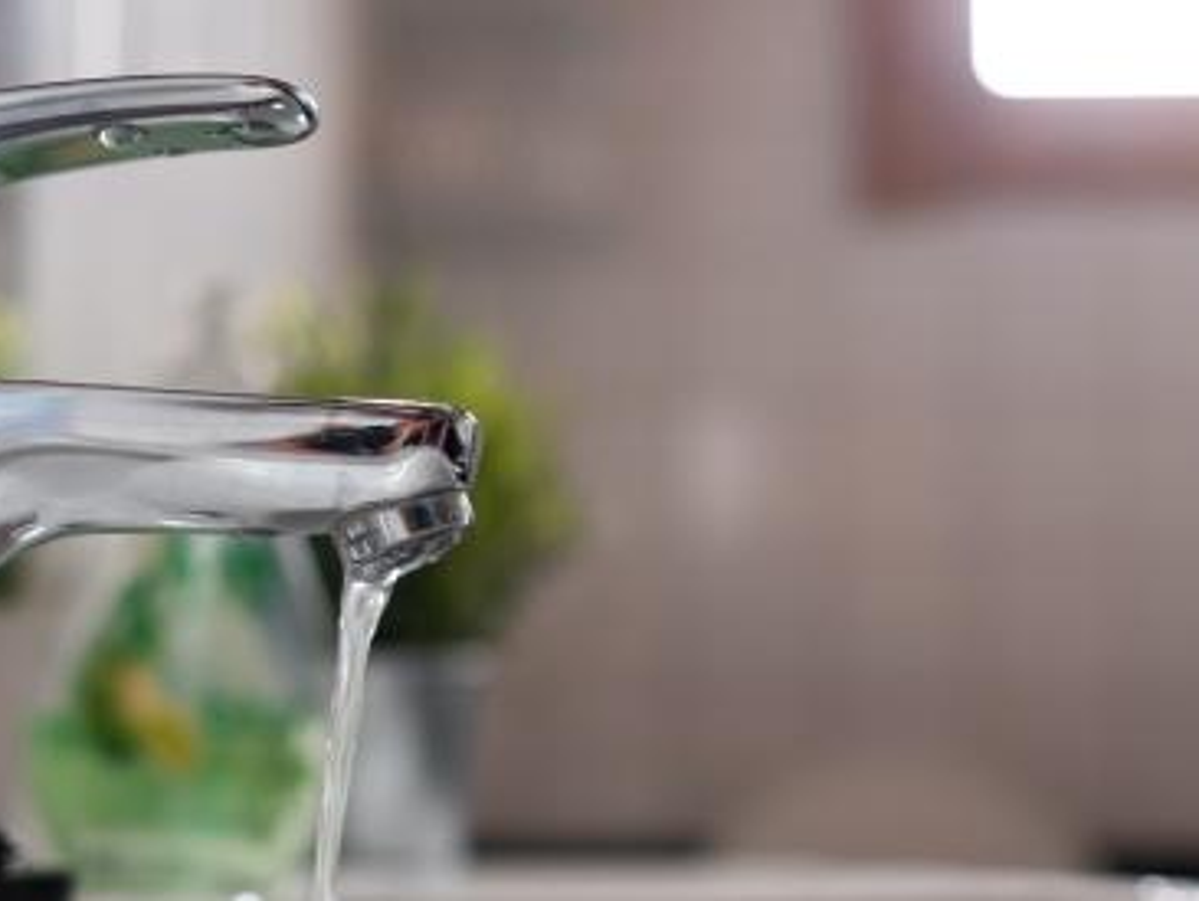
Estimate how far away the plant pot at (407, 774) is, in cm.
173.8
